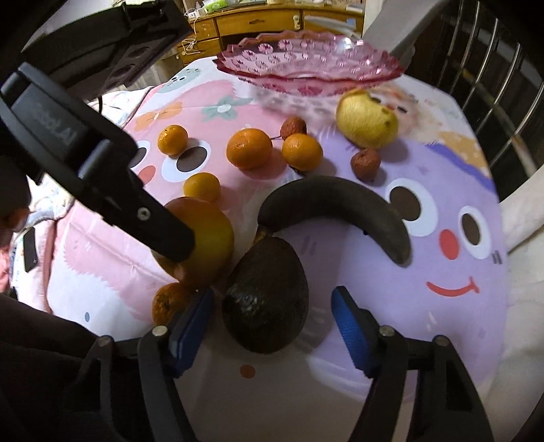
(1) Test: the avocado at pixel [265, 303] width greater than 20 mm? Write 1 for yes and 0 for no.
Solution: 1
(2) depth from camera for the yellow pear at pixel [367, 123]
Solution: approximately 166 mm
(3) which one closer to camera, the blackened banana at pixel [318, 195] or the avocado at pixel [265, 303]?
Solution: the avocado
